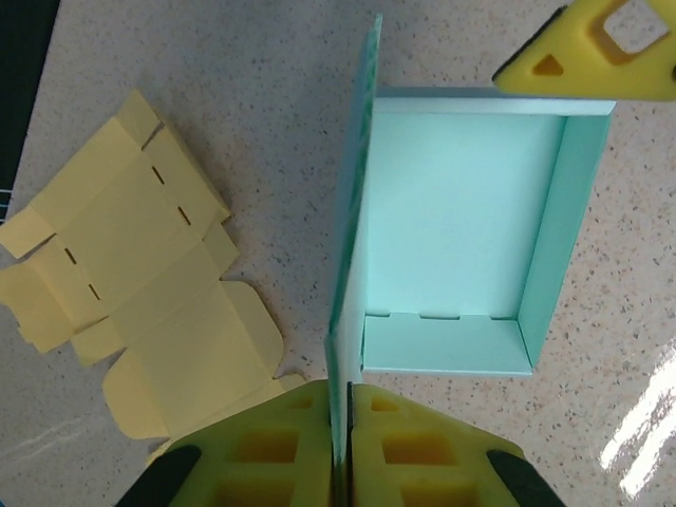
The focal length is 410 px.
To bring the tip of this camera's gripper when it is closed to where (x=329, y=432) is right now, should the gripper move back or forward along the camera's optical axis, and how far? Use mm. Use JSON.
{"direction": "back", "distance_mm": 25}

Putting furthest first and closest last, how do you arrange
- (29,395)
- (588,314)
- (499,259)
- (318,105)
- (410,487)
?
(29,395) → (318,105) → (588,314) → (499,259) → (410,487)

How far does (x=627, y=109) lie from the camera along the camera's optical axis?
0.839 ft

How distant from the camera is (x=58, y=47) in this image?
1.421 feet

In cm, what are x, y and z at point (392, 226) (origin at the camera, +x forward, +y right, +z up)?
(23.4, 3.1, 1.5)

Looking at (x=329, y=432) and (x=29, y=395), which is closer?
(x=329, y=432)

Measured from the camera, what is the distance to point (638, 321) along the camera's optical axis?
10.21 inches

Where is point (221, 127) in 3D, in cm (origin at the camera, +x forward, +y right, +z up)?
(36.5, -10.4, 11.2)

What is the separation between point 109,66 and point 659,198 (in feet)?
1.583

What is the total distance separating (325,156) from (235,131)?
0.298ft

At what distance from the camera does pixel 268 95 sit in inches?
13.64

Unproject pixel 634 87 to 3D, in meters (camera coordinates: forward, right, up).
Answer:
(0.077, 0.056, 0.031)

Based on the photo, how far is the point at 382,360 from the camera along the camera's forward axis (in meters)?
0.244

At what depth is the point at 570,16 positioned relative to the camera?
7.8 centimetres

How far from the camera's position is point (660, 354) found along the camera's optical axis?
25.6 centimetres

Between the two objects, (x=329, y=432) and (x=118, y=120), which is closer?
(x=329, y=432)

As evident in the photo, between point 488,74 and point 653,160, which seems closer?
point 653,160

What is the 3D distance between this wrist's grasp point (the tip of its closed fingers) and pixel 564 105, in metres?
0.139

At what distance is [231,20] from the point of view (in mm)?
356

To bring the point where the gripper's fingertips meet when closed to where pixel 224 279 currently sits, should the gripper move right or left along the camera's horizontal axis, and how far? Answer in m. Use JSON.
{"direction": "left", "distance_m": 0.104}

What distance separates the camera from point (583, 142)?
178 mm

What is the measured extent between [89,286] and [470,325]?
38.2cm

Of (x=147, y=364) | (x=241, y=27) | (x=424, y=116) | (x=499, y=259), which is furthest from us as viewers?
(x=147, y=364)

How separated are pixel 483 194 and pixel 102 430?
45.8 cm

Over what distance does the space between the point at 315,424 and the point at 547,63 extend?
0.283 feet

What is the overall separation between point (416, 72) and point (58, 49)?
38.8cm

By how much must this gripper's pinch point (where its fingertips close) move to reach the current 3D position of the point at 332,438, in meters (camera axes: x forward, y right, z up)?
(-0.027, -0.002, 0.004)
